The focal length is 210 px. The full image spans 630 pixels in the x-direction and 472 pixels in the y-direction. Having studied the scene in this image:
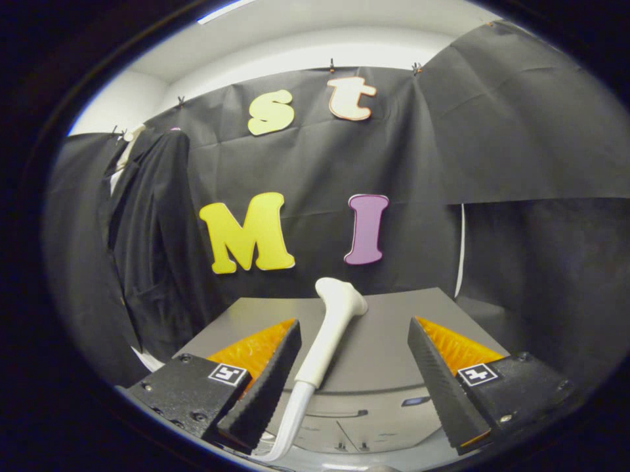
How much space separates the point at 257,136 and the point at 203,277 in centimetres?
64.0

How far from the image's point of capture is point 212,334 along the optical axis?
1.121 feet

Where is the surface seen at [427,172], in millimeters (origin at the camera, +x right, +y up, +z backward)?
(396, 273, -656)

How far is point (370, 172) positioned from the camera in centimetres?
72.2

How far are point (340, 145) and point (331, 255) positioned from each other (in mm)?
477

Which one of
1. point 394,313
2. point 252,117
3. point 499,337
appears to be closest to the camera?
point 394,313

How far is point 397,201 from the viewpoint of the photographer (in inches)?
29.20

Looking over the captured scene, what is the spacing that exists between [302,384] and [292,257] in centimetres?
62.1

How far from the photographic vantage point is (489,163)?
38.1 centimetres

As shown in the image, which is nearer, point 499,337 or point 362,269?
point 499,337

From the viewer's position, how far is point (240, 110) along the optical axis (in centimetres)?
74.2

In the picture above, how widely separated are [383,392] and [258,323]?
30.2cm

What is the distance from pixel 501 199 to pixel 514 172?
98 millimetres

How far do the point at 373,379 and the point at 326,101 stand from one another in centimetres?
97.3

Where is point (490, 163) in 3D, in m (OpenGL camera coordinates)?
(0.446, 0.230, -0.380)

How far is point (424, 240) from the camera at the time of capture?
2.360 ft

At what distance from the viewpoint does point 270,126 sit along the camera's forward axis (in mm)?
737

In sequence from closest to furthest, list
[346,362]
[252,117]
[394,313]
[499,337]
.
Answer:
[346,362] → [394,313] → [499,337] → [252,117]

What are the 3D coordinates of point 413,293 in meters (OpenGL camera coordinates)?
(0.210, -0.147, -0.412)

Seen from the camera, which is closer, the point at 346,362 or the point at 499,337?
the point at 346,362

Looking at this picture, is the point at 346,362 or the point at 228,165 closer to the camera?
the point at 346,362

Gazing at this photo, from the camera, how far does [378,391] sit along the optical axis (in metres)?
0.168

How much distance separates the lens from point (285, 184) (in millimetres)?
751
